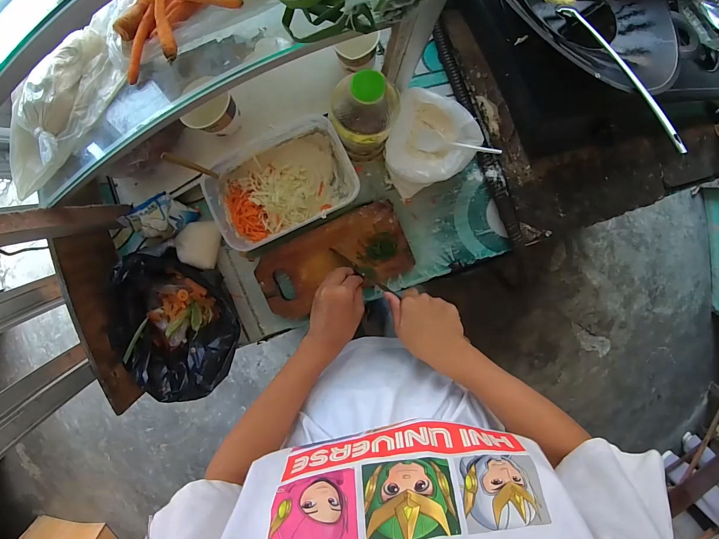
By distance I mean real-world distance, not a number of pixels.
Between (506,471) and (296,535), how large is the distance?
161mm

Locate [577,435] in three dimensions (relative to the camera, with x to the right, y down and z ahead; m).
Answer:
(0.248, 0.181, 0.324)

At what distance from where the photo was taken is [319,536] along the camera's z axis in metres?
0.20

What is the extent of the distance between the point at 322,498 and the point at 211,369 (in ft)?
1.07

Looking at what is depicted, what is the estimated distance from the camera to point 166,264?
1.676 feet

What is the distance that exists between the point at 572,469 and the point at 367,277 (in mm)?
378

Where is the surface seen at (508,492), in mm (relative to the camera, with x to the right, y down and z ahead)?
(108, 156, 207)

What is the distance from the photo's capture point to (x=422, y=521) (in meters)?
0.20

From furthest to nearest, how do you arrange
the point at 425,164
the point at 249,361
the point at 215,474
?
the point at 249,361 > the point at 425,164 > the point at 215,474

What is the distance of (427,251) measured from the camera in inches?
21.89

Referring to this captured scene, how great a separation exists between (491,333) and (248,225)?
111.2 cm

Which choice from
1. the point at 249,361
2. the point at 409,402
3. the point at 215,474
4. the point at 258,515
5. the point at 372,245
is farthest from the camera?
the point at 249,361

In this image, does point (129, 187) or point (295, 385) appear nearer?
point (295, 385)

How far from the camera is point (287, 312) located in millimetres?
553

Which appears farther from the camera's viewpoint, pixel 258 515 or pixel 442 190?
pixel 442 190

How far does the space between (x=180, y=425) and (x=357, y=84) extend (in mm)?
1619

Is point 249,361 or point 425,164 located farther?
point 249,361

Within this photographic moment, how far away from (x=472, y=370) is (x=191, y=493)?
328 millimetres

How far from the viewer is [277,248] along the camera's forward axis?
53.7 centimetres

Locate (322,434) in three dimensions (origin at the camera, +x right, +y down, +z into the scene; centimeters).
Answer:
(-4.2, 18.6, 38.0)

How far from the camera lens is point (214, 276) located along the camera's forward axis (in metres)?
0.53

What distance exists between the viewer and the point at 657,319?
1342mm

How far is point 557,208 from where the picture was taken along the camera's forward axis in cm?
53.5
